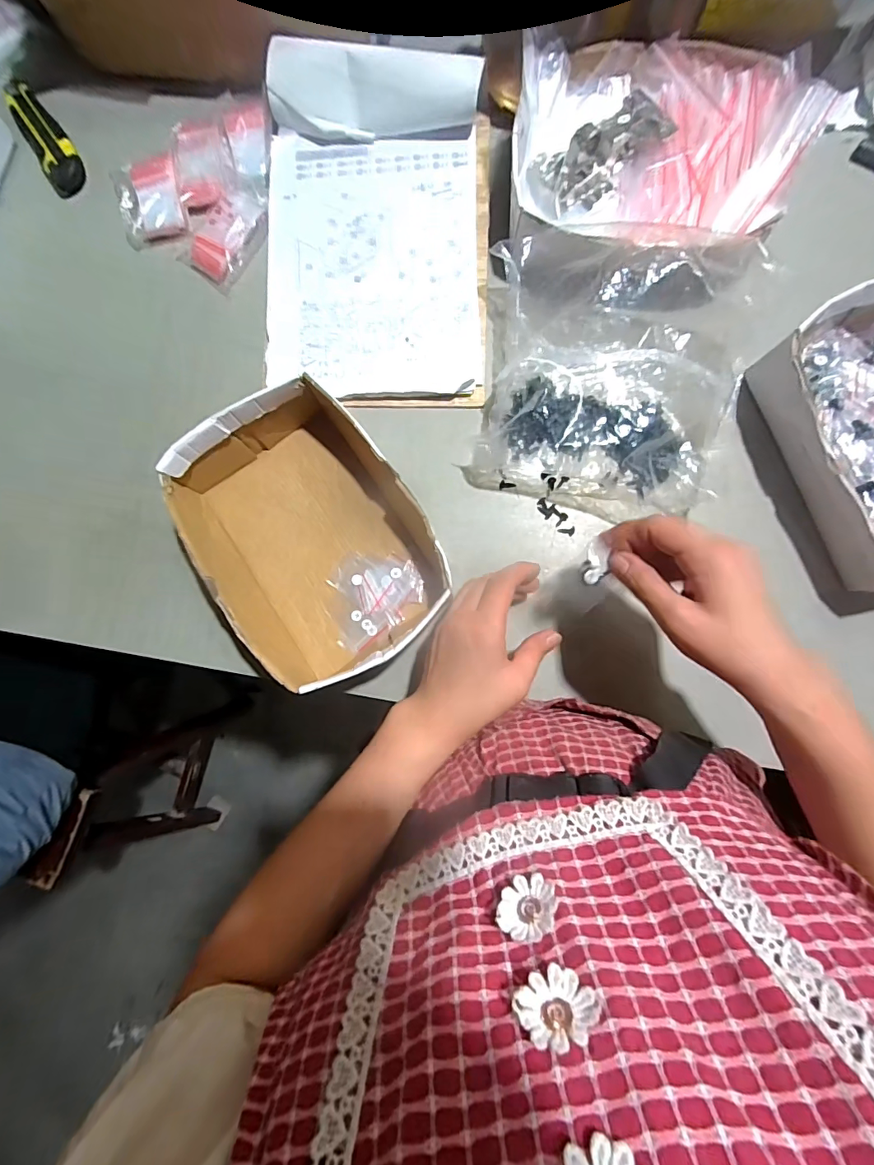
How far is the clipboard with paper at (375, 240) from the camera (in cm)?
45.9
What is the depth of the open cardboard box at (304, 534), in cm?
42.4
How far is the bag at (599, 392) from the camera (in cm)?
40.9
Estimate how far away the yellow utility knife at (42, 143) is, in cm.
49.1
